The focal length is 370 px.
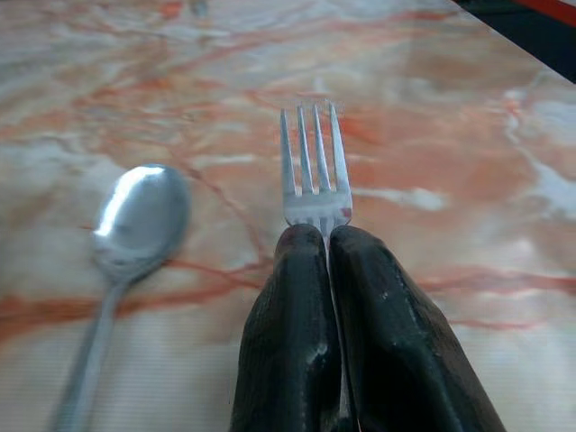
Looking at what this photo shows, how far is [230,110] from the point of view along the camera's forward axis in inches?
10.30

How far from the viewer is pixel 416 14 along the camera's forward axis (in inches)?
16.40

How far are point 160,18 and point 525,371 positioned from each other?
1.860 feet

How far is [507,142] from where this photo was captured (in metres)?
0.20

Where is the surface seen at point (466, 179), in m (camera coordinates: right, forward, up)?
(0.088, 0.181, 0.018)

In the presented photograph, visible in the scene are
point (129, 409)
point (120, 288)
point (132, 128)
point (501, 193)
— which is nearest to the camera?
point (129, 409)

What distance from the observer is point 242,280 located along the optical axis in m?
0.14

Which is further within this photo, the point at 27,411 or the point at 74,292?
the point at 74,292

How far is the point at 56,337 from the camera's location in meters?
0.13

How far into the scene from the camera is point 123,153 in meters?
0.23

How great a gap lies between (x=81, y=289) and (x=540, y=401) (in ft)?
0.53

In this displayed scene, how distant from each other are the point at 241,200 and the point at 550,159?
0.16 meters

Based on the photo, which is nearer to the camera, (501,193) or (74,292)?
(74,292)

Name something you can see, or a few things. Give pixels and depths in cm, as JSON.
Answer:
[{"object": "fork", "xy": [317, 207], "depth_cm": 13.5}]

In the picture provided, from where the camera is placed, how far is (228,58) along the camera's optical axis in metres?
0.35

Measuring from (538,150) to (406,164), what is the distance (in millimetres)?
72

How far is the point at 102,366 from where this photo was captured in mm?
121

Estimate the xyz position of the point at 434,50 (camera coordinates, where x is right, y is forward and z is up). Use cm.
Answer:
(13.0, 32.3, 14.7)
